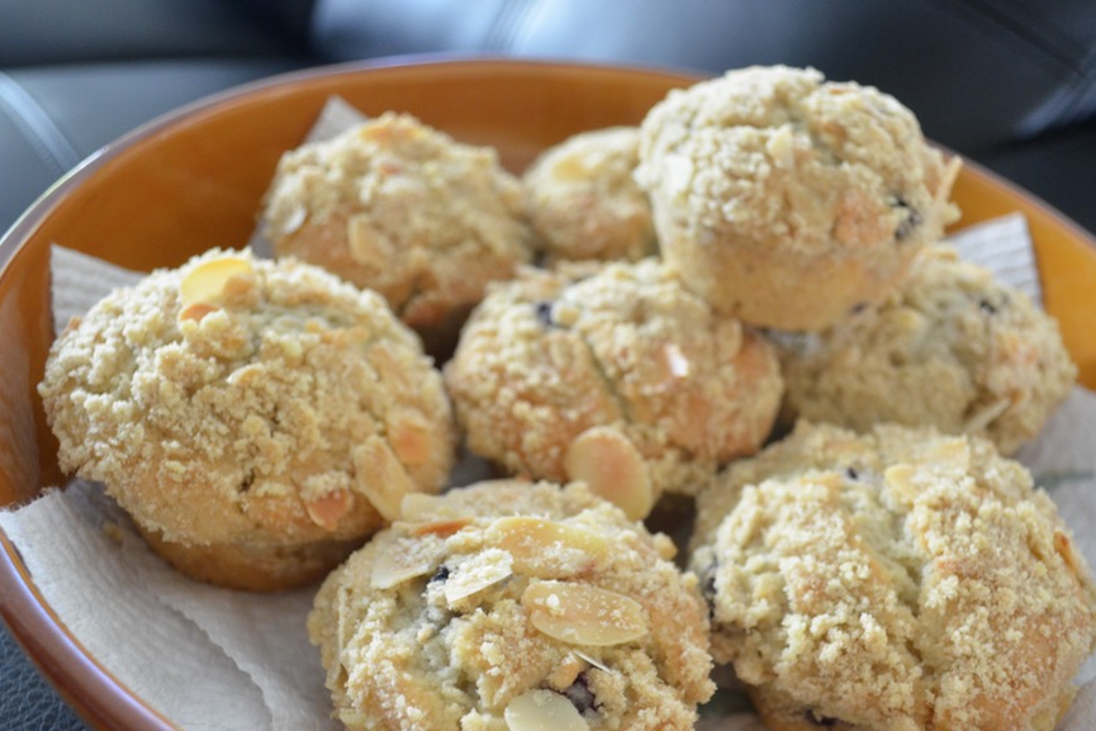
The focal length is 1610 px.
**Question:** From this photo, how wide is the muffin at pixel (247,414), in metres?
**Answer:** About 0.07 m across.

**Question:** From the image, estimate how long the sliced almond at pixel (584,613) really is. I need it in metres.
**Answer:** Maybe 0.02 m.

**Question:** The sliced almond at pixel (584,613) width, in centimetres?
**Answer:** Approximately 1 cm.

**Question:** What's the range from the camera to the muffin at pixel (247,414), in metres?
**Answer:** Looks like 0.27 m.

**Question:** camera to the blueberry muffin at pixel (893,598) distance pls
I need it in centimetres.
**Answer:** Roughly 27 cm from the viewpoint.

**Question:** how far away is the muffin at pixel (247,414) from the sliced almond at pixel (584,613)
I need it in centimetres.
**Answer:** Somewhere around 7 cm.

